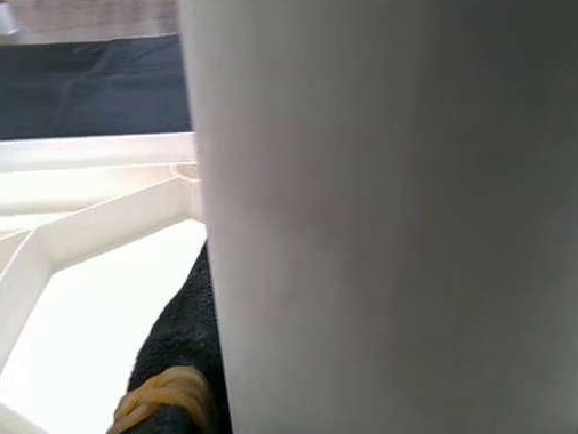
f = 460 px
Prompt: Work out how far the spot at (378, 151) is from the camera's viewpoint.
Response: Around 47 mm

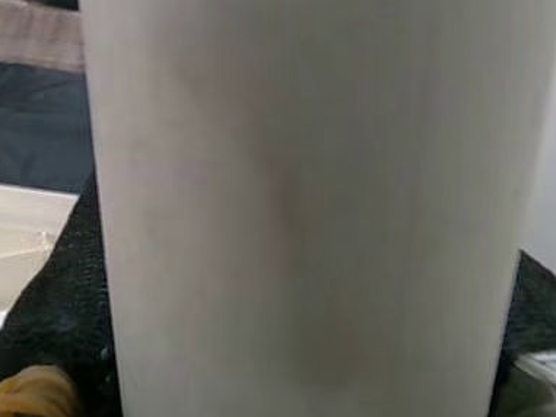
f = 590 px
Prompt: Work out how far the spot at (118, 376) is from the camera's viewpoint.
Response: Around 64 mm

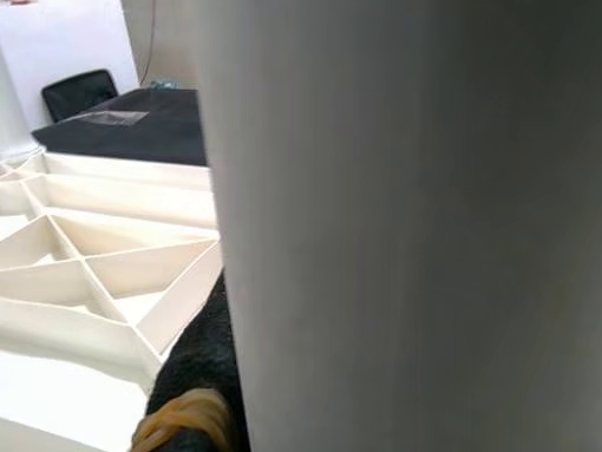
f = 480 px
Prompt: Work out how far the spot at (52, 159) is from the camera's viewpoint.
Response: Around 526 mm

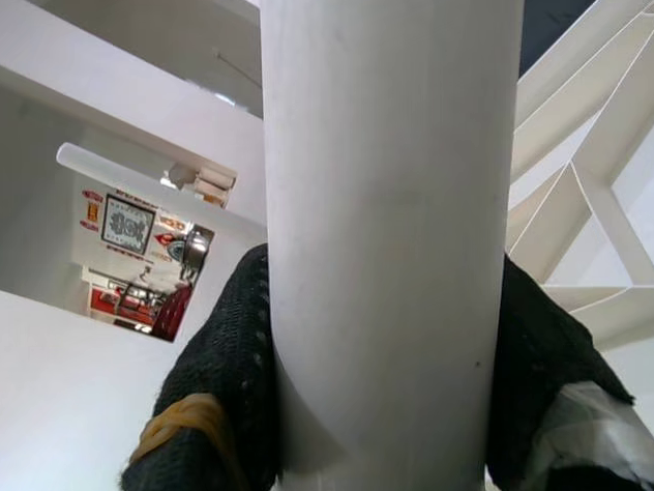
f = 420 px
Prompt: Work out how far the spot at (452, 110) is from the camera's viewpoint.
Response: Around 54 mm

